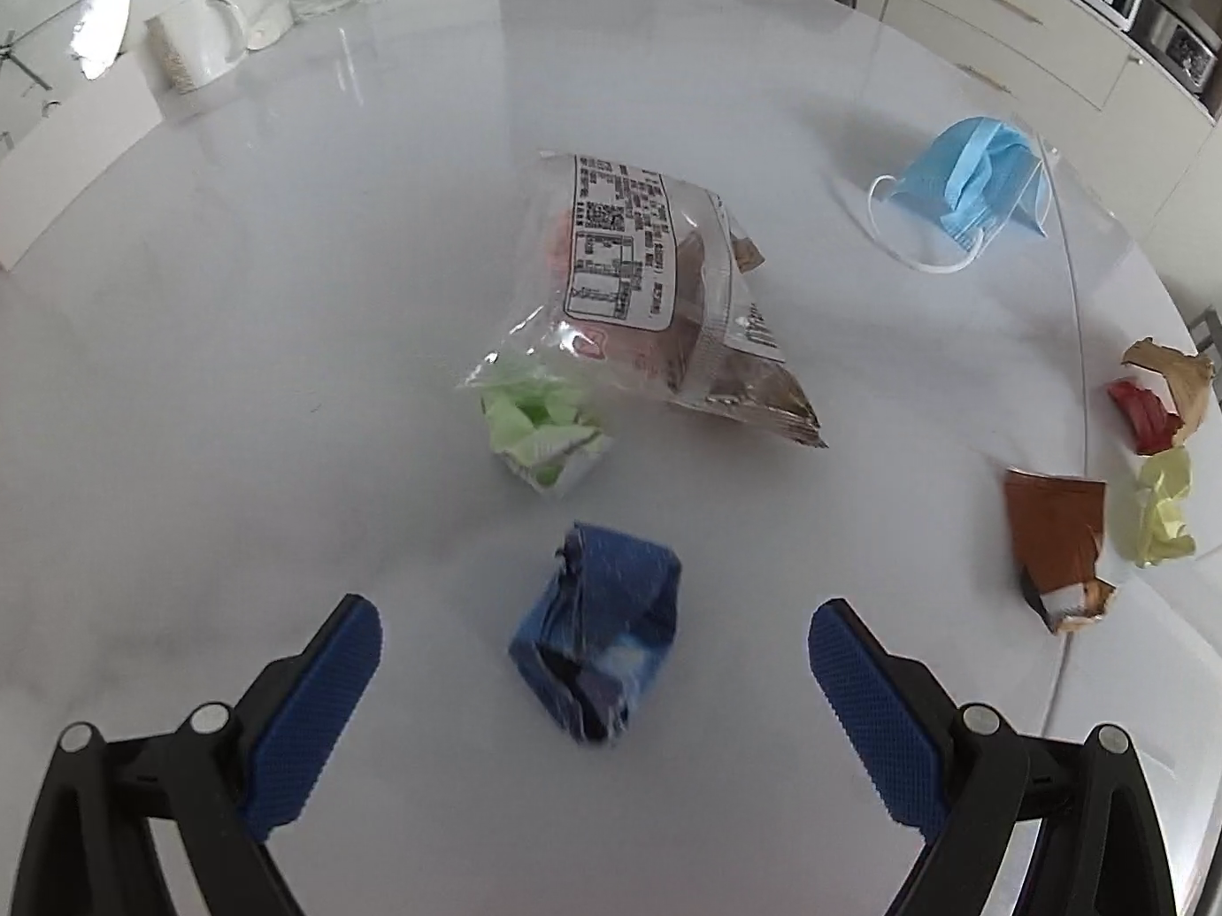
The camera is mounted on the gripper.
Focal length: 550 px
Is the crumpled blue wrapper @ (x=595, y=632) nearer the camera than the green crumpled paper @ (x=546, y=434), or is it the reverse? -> Pretty sure it's the crumpled blue wrapper.
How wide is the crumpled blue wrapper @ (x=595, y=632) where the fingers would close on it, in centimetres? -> Close to 3.5 centimetres.
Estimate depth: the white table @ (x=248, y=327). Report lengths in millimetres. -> About 183 millimetres.
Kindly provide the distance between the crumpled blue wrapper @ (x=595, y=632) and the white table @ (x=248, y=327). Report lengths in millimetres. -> Approximately 180 millimetres.
